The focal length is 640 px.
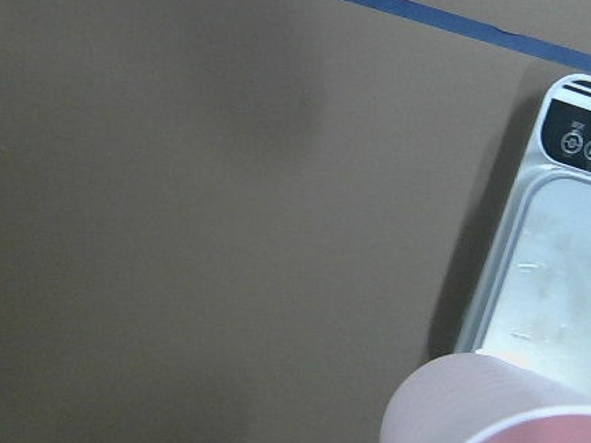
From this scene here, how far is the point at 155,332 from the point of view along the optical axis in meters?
0.391

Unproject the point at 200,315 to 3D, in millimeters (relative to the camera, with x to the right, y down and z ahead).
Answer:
(-56, 56, 389)

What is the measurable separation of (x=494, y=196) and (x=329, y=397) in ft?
0.525

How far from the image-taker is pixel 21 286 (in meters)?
0.386

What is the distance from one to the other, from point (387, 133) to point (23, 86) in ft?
0.677

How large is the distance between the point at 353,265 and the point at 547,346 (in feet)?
0.398

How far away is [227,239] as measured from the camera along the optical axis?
0.381 meters

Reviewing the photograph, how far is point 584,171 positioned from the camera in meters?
0.354

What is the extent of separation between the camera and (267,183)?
37.4 centimetres

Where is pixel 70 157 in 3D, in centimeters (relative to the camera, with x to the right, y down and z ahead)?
(-12.7, -3.6, 37.2)

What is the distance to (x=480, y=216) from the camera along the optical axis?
14.86 inches

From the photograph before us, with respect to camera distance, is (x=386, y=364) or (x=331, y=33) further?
(x=386, y=364)

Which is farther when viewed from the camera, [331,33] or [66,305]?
[66,305]

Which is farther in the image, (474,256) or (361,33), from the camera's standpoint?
(474,256)

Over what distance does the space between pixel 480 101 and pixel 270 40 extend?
0.128m

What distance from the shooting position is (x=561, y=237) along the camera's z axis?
0.348m

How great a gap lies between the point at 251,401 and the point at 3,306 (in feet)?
0.510

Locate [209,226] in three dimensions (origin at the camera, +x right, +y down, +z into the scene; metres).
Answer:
(-0.050, 0.003, 0.379)

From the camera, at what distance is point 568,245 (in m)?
0.349

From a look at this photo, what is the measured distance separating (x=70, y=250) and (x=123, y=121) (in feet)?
0.269

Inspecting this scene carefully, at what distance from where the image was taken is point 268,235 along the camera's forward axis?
0.380m
